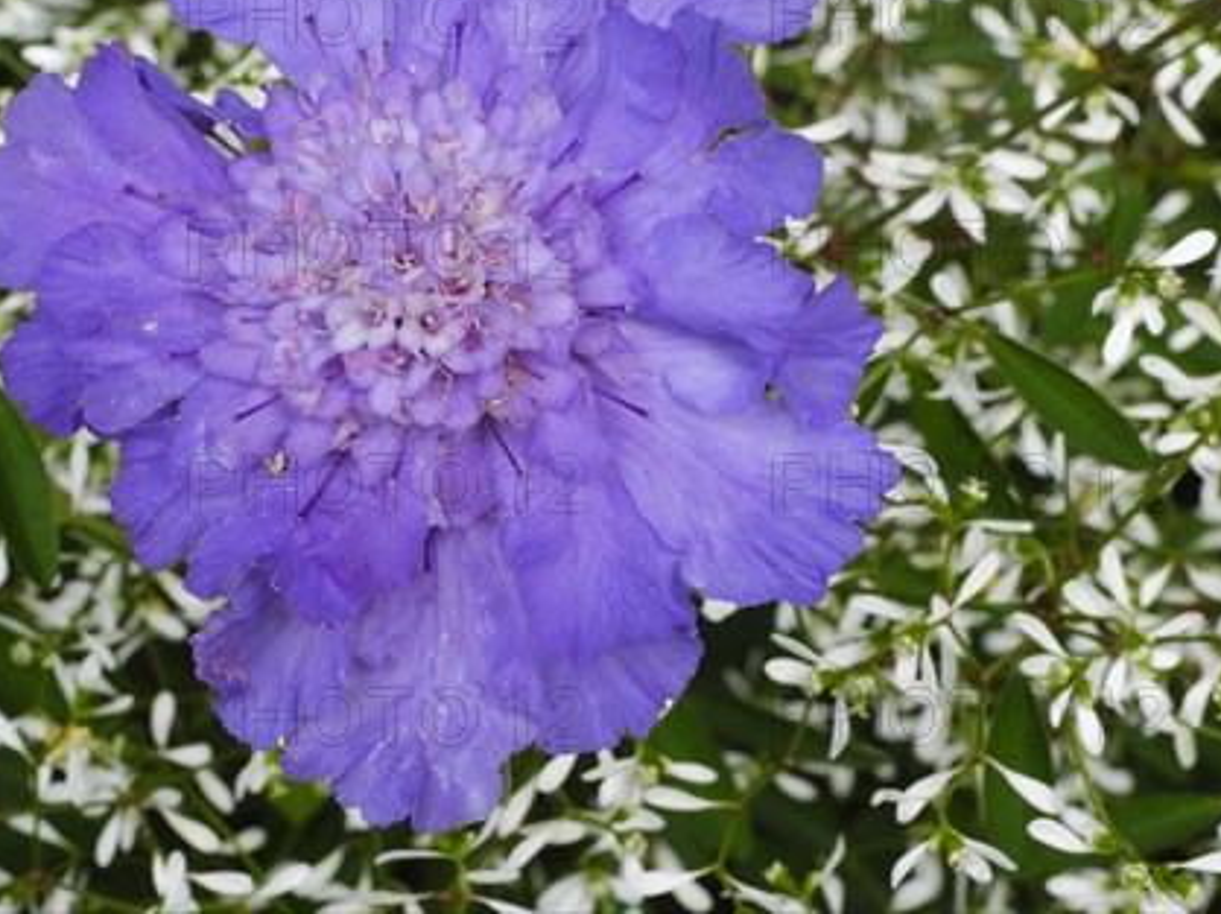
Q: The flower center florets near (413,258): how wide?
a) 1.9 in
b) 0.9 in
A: b)
